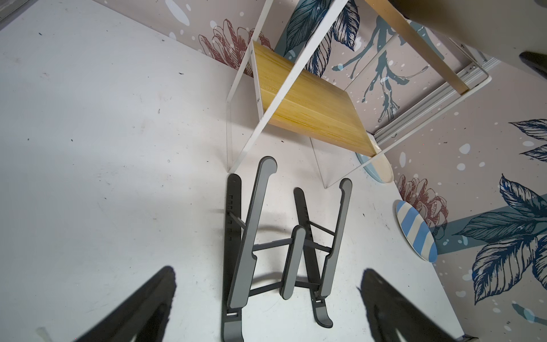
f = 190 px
| more remote of point (453, 52) and point (287, 295) | Point (453, 52). |
| nearer of point (76, 200) and point (72, 70) | Point (76, 200). |
| point (496, 183) or point (59, 84) farther away | Point (496, 183). |
| distance between point (59, 84) and point (287, 295) | 19.4in. |
| point (422, 240) distance from lens | 26.4in. |
| point (453, 52)–point (422, 240) distance | 24.7in. |
